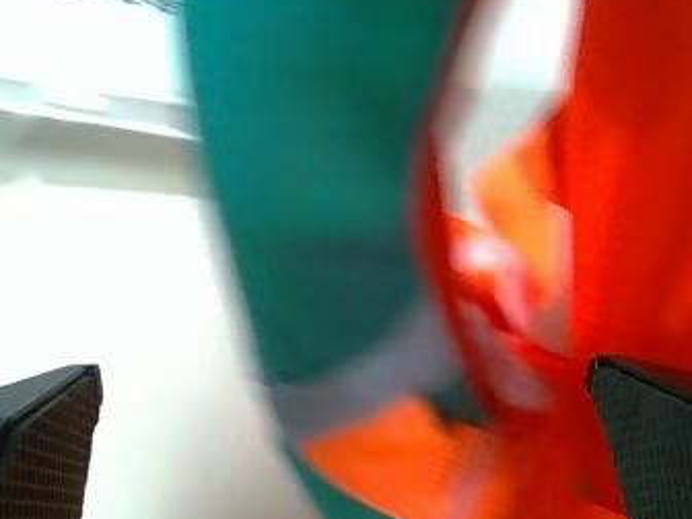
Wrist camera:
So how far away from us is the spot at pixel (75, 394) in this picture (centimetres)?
About 9.1 cm.
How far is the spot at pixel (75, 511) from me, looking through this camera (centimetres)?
About 9.0 cm.
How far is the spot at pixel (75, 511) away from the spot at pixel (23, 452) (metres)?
About 0.022 m.
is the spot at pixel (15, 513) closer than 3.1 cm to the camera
No.
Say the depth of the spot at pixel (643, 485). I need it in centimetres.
About 9.2 cm.
